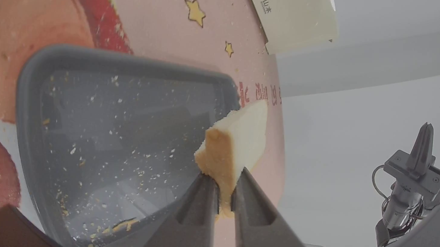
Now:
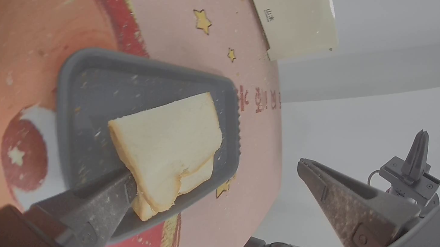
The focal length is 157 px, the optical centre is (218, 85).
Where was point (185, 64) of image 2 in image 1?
[178, 61]
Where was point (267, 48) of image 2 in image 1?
[265, 41]
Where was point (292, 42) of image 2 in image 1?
[291, 35]
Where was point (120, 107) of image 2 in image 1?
[100, 115]
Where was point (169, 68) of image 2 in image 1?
[157, 66]
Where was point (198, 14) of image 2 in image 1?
[190, 5]
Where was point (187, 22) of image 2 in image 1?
[178, 14]
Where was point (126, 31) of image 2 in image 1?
[104, 24]
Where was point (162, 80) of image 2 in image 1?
[150, 81]
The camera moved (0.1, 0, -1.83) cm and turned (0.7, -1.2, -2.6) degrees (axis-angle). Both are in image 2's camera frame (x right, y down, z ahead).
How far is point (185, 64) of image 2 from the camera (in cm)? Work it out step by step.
Match in image 1: (178, 61)
Lens distortion: small
Corrected for the turn = (178, 61) rotated by (-0.7, 1.2, 2.6) degrees = (183, 61)
Shift in y = 61 − 64 = -3 px, too small to triangulate
Depth ≈ 13.8 cm
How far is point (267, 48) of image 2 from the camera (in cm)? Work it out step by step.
Match in image 1: (265, 41)
Lens distortion: small
Corrected for the turn = (265, 41) rotated by (-0.7, 1.2, 2.6) degrees = (270, 45)
Shift in x = 270 − 267 = 3 px, too small to triangulate
Depth ≈ 33.6 cm
